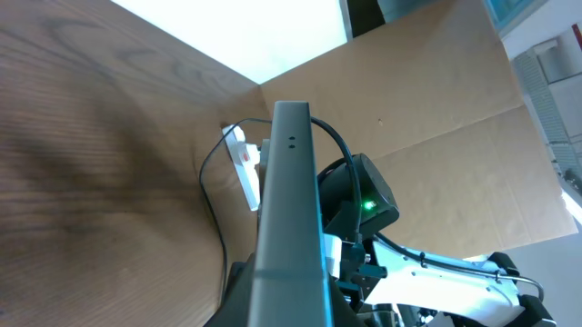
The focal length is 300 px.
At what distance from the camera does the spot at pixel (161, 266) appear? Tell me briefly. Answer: The range from the camera to the spot at pixel (161, 266) is 38.6 cm.
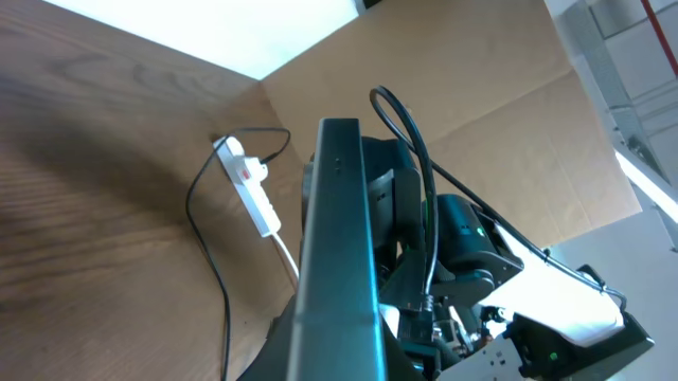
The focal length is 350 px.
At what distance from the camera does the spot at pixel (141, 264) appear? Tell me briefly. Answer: The range from the camera to the spot at pixel (141, 264) is 39.4 cm.
